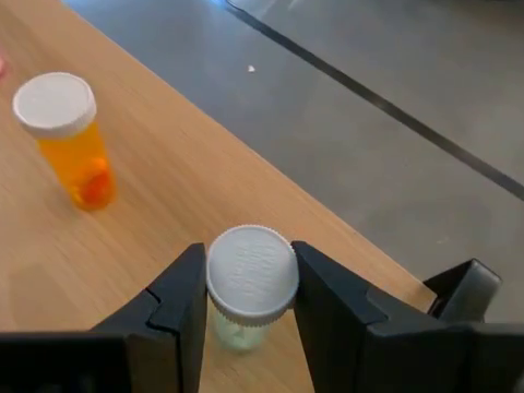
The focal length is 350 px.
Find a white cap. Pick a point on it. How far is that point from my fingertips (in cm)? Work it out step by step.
Where the fingertips would meet: at (251, 257), depth ≈ 10.9 cm
White cap: at (251, 258), depth ≈ 9.7 cm
Ahead = object depth − fingertip depth = 9.7 − 10.9 = -1.2 cm
Right of the fingertips ≈ -0.1 cm
Down from the fingertips ≈ -0.2 cm
Total distance = √(ahead² + right² + down²) = √((-1.2)² + (-0.1)² + (-0.2)²) = 1.2 cm
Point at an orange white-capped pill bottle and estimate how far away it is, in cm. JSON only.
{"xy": [55, 108], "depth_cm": 12.2}
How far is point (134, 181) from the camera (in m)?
0.181
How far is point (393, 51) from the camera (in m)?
1.801
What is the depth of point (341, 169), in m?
1.408
